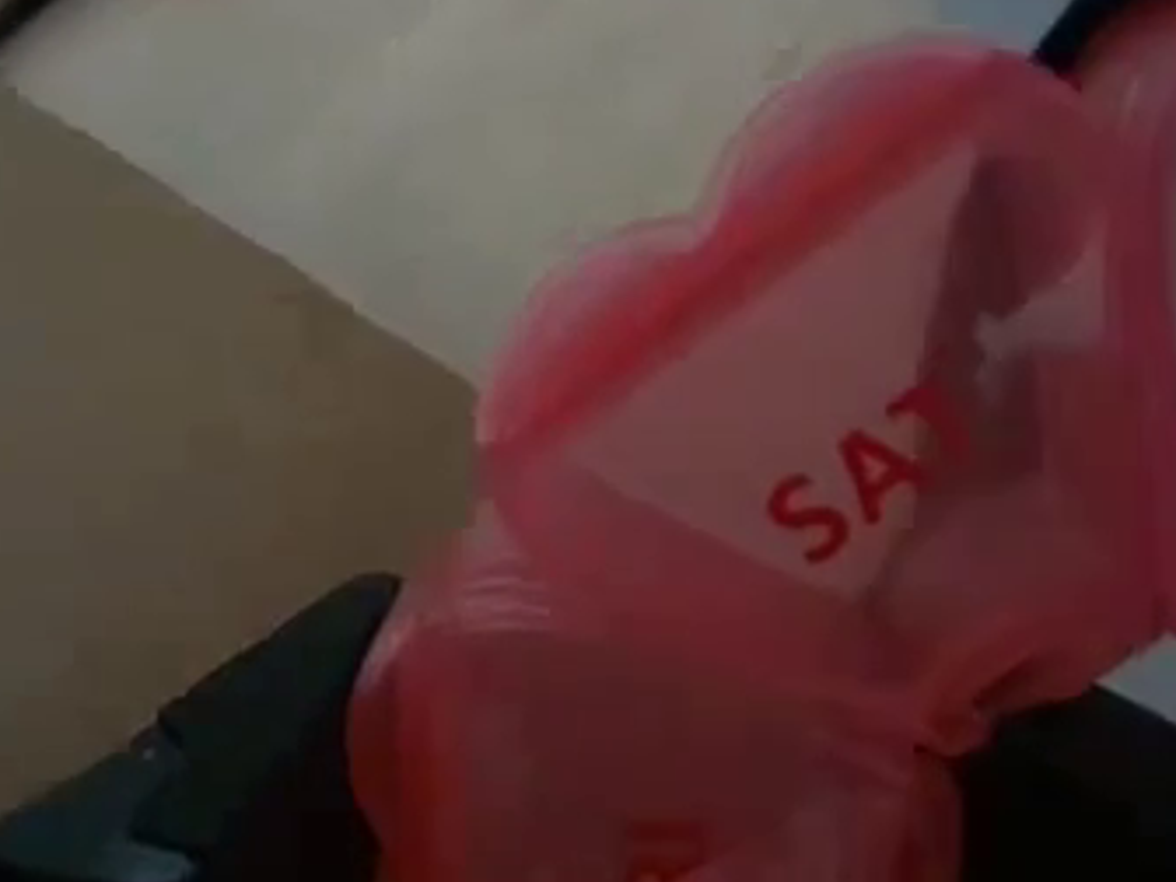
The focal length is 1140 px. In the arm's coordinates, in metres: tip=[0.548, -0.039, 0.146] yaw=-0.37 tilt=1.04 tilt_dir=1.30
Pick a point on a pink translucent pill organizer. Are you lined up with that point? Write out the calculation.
Pink translucent pill organizer: at (873, 502)
Spot straight below the gripper: (635, 638)
Offset right in the picture ≈ 0.018 m
Offset up in the picture ≈ -0.009 m (measured parallel to the ground, though from here the point appears above the landing spot)
Picture right, in the arm's axes = (cos(yaw), sin(yaw)) = (cos(-0.37), sin(-0.37)) = (0.932, -0.362)
Picture up, in the arm's axes = (-sin(yaw), cos(yaw)) = (0.362, 0.932)
Move = offset right · picture right + offset up · picture up = 0.018 · (0.932, -0.362) + (-0.009) · (0.362, 0.932) = (0.014, -0.015) m
New position = tip + move = (0.548, -0.039) + (0.014, -0.015) = (0.562, -0.054) m
Length of the move = √(0.014² + (-0.015)²) = 0.021 m
Lined up (within 0.02 m)? 0.021 ≥ 0.02, so no
